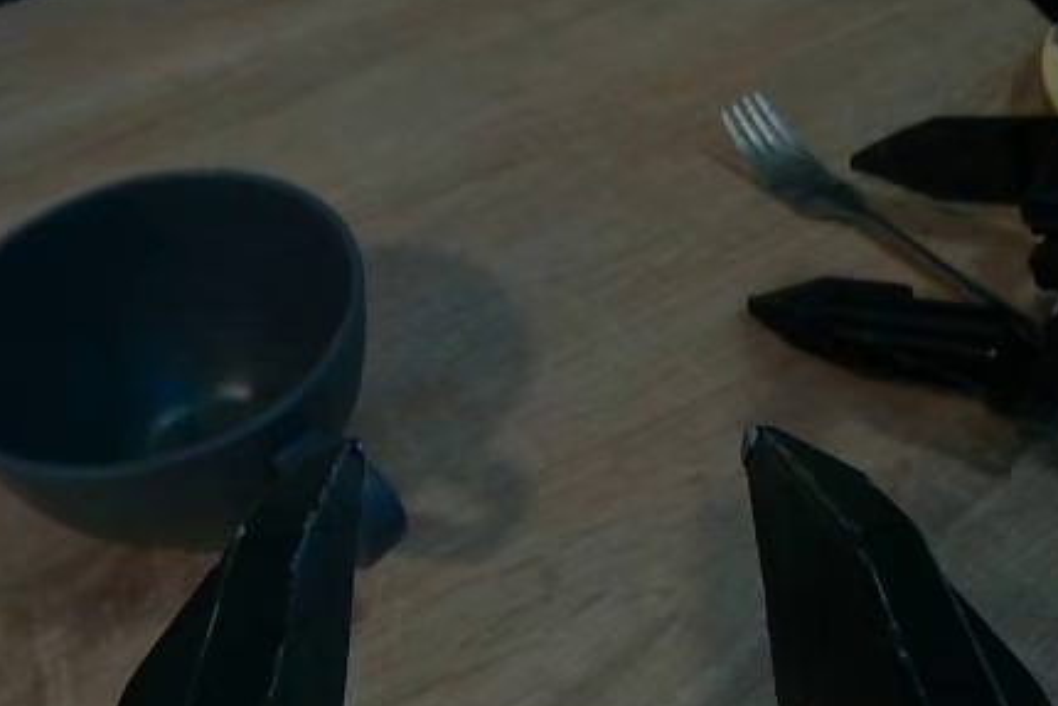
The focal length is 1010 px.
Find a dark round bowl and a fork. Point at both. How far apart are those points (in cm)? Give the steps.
Dark round bowl: pixel (134, 353), depth ~ 26.1 cm
Fork: pixel (773, 156), depth ~ 34.4 cm
Gap across the image ~ 20.3 cm
Depth gap = 34.4 - 26.1 = 8.3 cm
Total distance = sqrt(gap across the image**2 + depth gap**2) = sqrt(20.3**2 + 8.3**2) = 21.9 cm
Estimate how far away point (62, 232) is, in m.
0.25
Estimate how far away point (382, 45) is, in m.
0.42
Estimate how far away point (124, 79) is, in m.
0.41
